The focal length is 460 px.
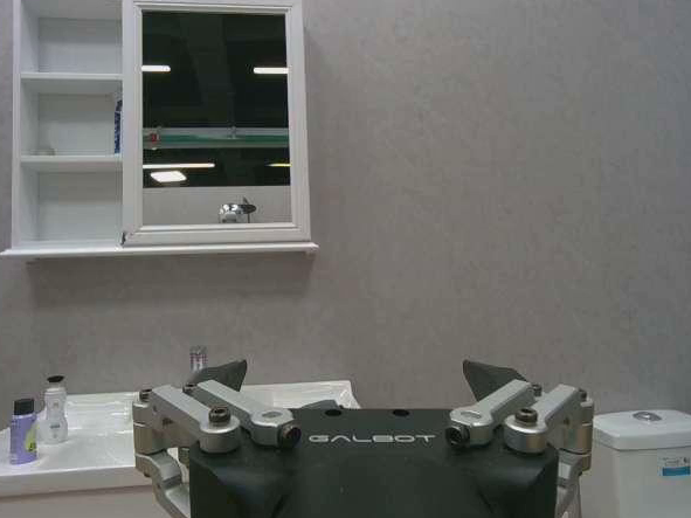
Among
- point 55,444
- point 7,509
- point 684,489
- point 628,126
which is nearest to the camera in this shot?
point 7,509

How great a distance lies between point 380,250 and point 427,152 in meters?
0.321

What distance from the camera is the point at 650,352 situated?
1.378 meters

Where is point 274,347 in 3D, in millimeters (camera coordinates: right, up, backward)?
(-198, -247, -1261)

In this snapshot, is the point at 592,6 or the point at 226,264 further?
the point at 592,6

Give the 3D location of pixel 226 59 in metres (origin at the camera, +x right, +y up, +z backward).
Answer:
(-0.322, 0.541, -1.226)

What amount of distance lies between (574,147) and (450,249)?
19.70 inches

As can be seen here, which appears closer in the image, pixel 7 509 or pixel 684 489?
pixel 7 509

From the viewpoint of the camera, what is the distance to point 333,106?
1.323 metres

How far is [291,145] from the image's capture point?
121.0 centimetres

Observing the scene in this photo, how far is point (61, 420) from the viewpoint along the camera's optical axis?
100.4cm

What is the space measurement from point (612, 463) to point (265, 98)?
133.3cm

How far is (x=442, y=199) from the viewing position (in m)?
1.341

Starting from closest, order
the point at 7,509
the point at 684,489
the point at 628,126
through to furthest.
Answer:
1. the point at 7,509
2. the point at 684,489
3. the point at 628,126

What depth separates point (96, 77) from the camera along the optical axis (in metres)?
1.169

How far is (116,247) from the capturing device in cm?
115.1

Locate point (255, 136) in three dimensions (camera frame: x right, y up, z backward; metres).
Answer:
(-0.243, 0.331, -1.229)

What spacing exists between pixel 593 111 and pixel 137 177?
1.335m

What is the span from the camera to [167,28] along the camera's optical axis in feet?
3.960

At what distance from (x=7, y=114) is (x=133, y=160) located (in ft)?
1.351

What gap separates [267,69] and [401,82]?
39.3 cm

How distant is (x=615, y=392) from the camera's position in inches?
53.45
